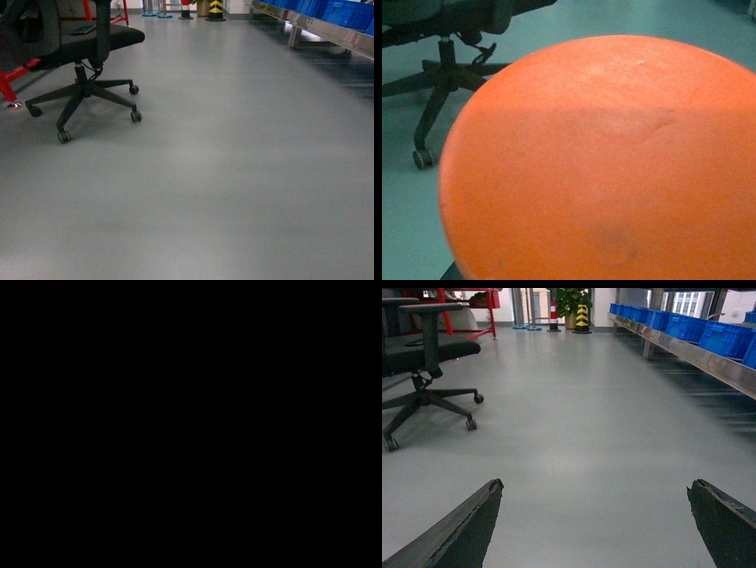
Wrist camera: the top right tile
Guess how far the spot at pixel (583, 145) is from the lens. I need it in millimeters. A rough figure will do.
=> Close to 72 millimetres.
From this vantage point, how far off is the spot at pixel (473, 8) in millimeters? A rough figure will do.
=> Roughly 1011 millimetres from the viewpoint.
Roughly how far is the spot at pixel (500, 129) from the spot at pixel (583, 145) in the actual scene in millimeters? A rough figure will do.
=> 16 millimetres or so.
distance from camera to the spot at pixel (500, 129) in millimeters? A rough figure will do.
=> Its depth is about 74 millimetres.
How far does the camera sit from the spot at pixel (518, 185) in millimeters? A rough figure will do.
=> It's 68 millimetres away.
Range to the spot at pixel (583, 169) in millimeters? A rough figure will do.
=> Roughly 70 millimetres.
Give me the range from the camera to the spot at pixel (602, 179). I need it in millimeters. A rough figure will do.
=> 69 millimetres, roughly.
